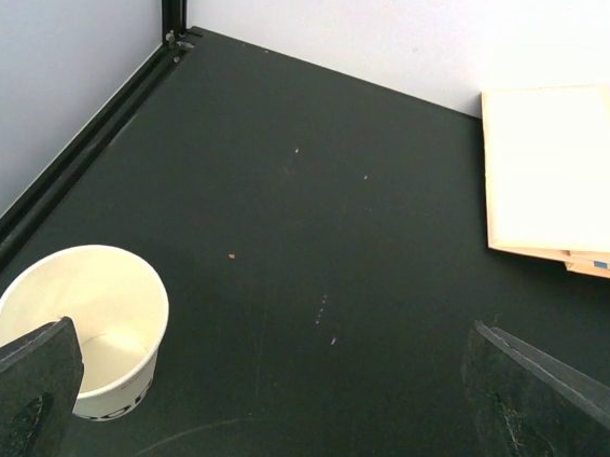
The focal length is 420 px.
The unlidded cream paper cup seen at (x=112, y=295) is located 21.0cm from the end effector's fingertips.
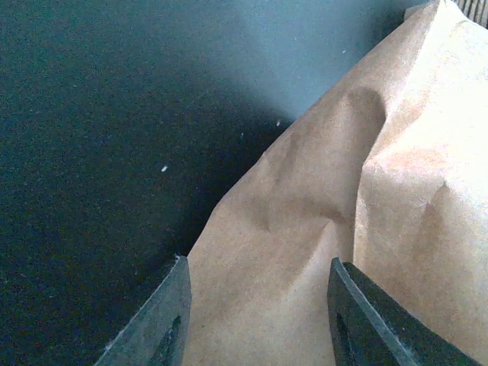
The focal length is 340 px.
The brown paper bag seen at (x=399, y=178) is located 5.0cm from the end effector's fingertips.
